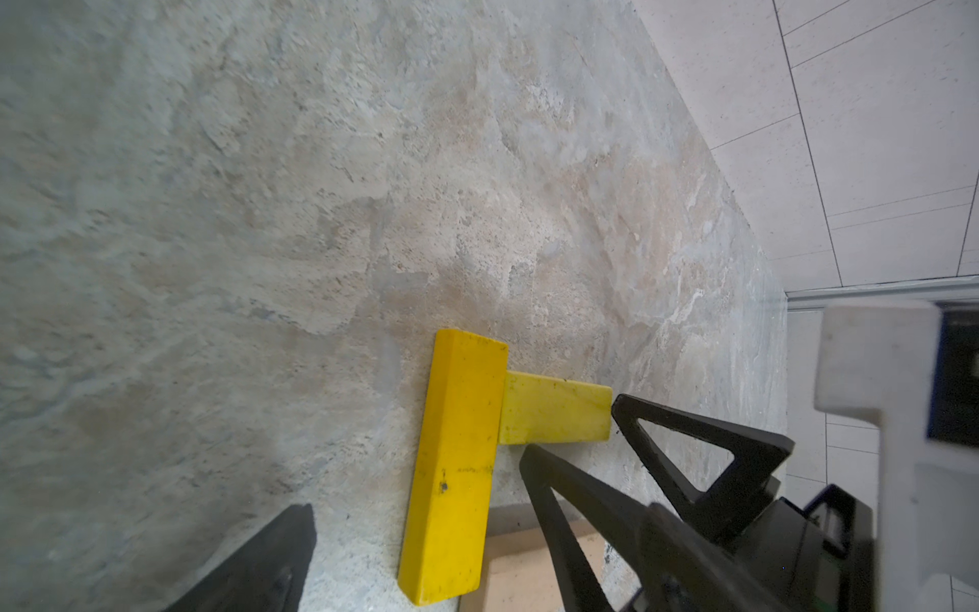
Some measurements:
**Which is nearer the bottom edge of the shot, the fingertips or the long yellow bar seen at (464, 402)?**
The fingertips.

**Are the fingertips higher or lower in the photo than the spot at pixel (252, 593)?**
Higher.

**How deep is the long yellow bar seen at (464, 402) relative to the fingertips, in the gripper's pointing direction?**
0.038 m.

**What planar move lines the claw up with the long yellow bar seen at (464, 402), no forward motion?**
Left: 0.004 m, up: 0.005 m.

